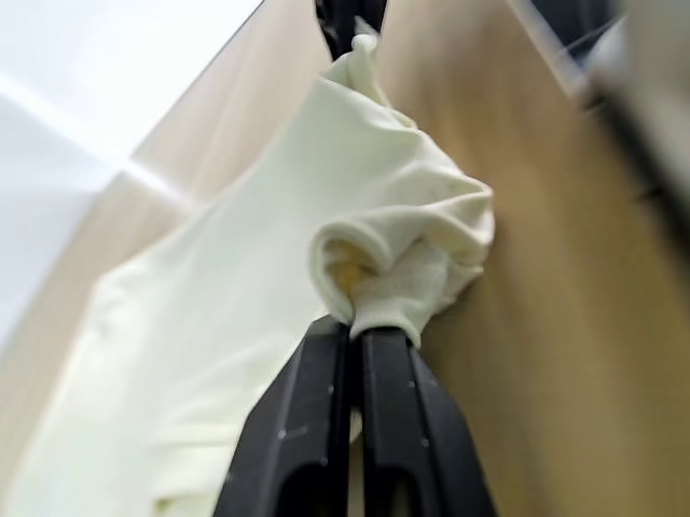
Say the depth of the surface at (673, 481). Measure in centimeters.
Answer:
8.8 centimetres
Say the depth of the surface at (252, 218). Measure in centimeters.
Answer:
23.0 centimetres
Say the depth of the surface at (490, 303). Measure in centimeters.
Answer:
13.4 centimetres
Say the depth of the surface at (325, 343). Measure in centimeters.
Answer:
7.1 centimetres
